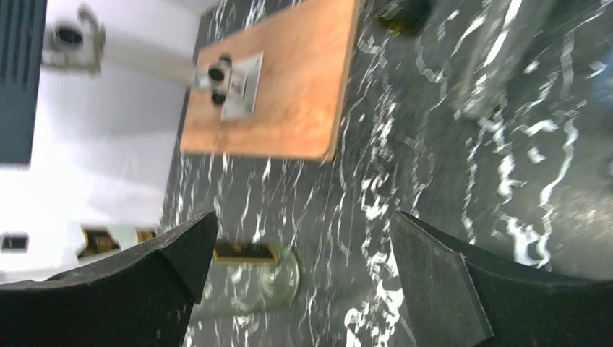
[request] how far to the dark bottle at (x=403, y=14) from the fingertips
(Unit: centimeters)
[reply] approx. 27.0 centimeters
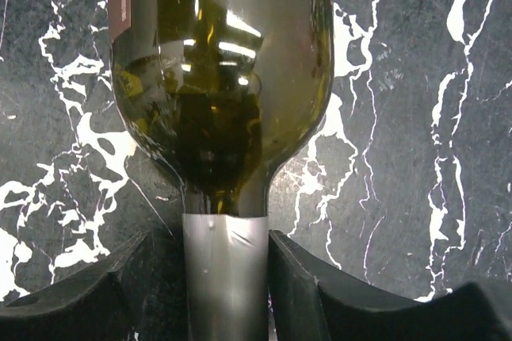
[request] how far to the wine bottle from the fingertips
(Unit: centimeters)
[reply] approx. 7.7 centimeters
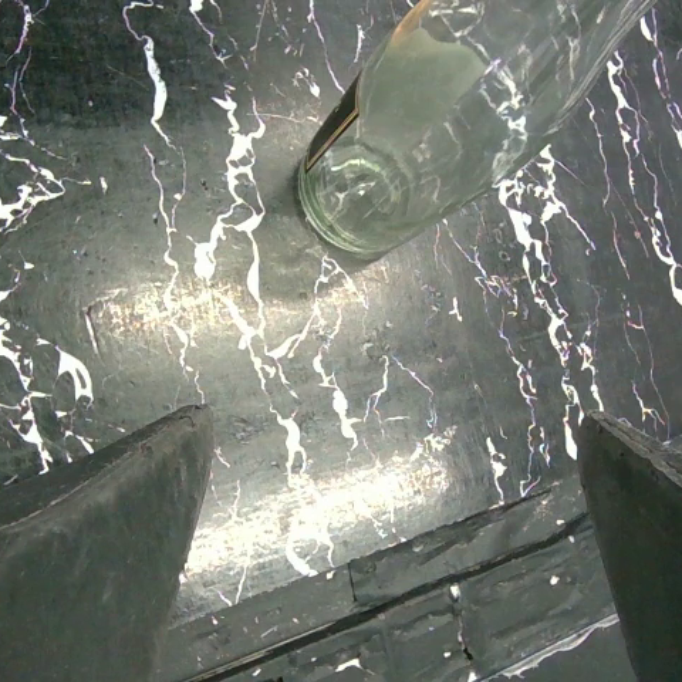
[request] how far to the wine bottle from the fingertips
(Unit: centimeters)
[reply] approx. 14.2 centimeters
